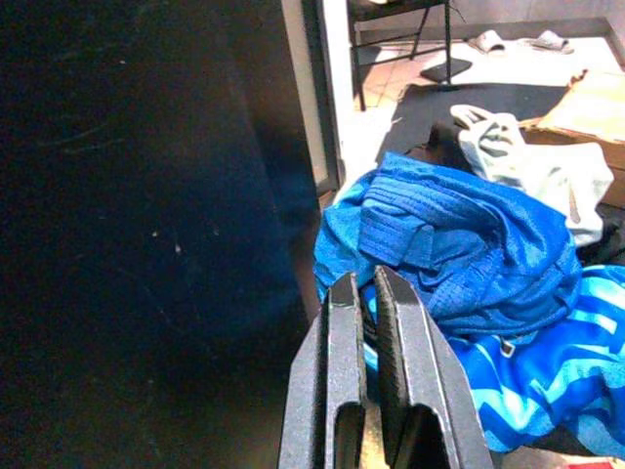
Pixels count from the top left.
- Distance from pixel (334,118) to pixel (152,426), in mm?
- 1183 millimetres
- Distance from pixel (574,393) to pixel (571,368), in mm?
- 18 millimetres
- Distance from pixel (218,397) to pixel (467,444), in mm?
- 226 millimetres
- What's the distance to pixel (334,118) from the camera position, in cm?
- 127.1 centimetres
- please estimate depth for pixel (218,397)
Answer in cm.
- 26.0 centimetres
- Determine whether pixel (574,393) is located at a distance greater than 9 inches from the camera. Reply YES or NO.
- YES
